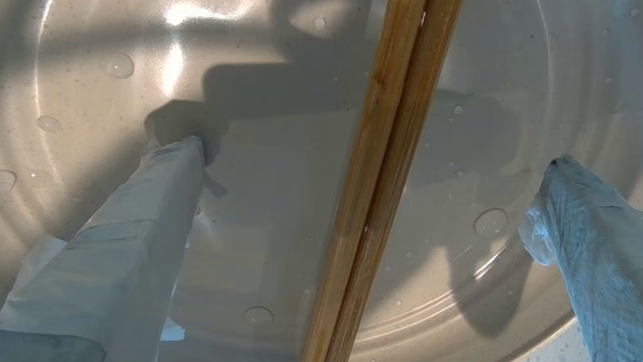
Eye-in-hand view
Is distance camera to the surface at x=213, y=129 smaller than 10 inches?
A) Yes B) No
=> A) Yes
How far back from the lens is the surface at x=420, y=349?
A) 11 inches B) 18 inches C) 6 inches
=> C) 6 inches
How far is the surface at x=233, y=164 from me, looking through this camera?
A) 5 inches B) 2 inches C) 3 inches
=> A) 5 inches
